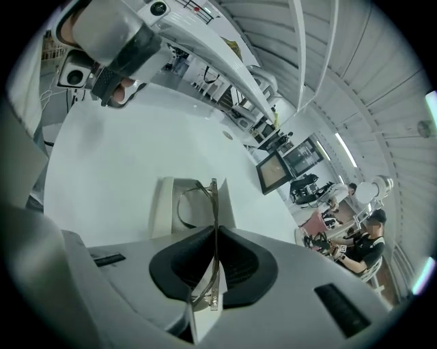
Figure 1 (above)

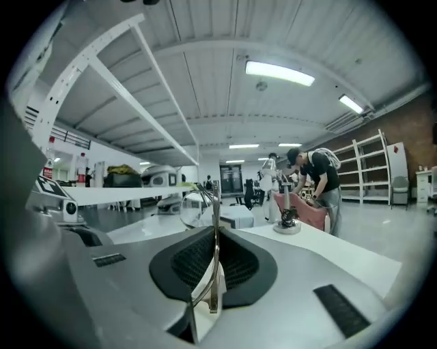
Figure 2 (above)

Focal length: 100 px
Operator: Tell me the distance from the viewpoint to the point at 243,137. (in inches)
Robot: 155.5 in
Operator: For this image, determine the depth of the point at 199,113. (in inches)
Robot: 95.3 in
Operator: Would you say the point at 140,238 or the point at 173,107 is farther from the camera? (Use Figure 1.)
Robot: the point at 173,107
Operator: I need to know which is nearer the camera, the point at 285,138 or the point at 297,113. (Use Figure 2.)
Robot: the point at 297,113
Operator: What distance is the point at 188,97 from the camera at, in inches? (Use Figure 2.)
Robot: 72.5 in
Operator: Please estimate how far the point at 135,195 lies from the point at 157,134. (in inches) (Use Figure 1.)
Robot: 5.8 in
